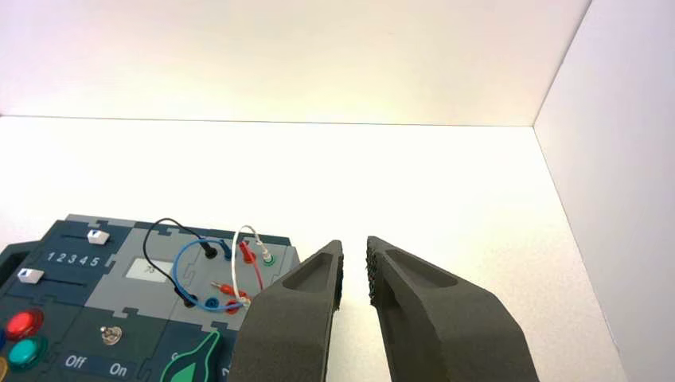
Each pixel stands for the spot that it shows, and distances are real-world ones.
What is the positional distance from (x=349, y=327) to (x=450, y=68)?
411mm

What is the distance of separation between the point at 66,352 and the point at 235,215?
0.253 m

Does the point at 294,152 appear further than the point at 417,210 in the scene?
Yes

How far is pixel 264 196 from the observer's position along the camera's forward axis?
1.766ft

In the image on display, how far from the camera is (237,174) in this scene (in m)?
0.572

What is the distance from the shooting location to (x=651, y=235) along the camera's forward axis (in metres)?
0.334

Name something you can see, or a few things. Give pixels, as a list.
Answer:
- white wire (234,261)

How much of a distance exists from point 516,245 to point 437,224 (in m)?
0.107

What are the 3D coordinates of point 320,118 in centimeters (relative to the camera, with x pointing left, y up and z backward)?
(2.8, 13.6, -62.9)

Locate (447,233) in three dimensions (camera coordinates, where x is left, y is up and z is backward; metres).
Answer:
(-0.158, -0.058, -0.474)

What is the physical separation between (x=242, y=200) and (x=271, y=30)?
0.267m

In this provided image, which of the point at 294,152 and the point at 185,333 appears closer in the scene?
the point at 185,333

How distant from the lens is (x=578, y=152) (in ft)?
1.499

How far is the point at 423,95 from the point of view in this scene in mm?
569

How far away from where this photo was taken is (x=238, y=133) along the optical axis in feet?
2.092

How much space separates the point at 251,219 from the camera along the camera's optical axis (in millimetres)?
513

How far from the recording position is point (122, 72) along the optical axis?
611 mm

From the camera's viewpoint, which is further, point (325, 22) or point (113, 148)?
point (113, 148)
